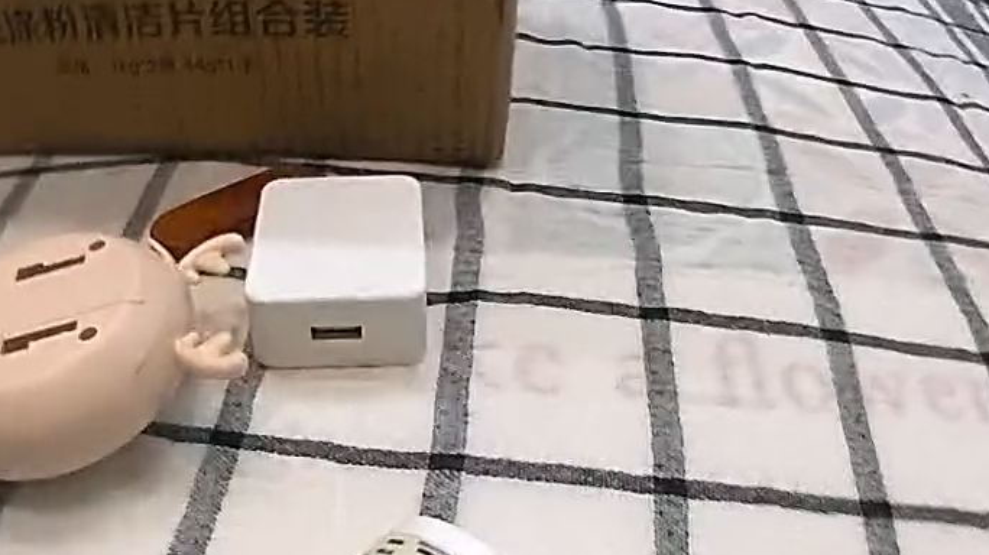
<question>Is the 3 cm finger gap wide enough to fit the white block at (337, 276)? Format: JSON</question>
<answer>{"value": false}</answer>
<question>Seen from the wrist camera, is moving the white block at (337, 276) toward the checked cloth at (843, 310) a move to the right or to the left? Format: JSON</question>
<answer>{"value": "right"}</answer>
